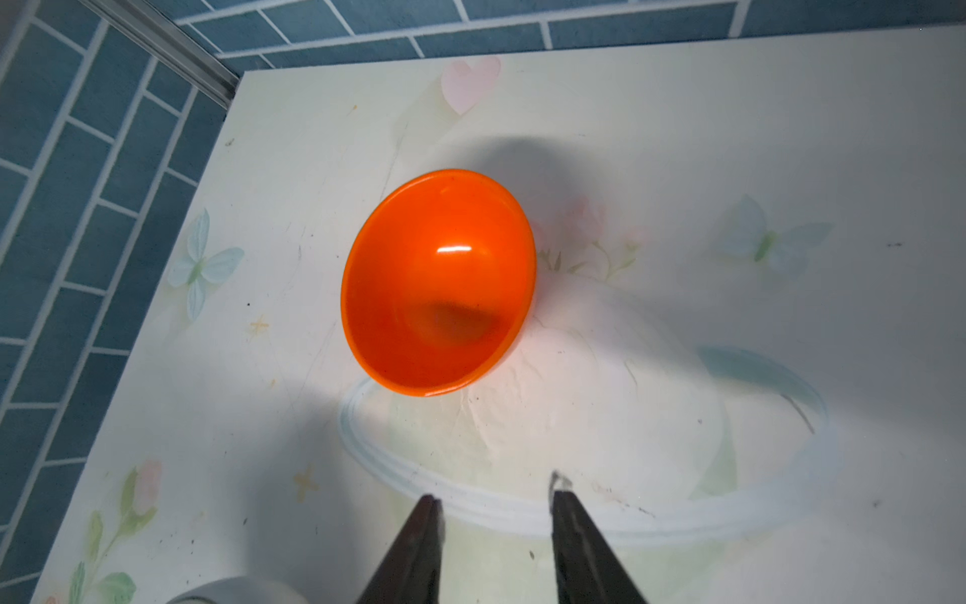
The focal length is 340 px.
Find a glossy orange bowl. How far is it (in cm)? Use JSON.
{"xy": [440, 265], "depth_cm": 22.3}
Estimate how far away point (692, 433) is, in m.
0.17
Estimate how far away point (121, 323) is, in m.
0.40
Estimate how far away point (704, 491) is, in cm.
16.1
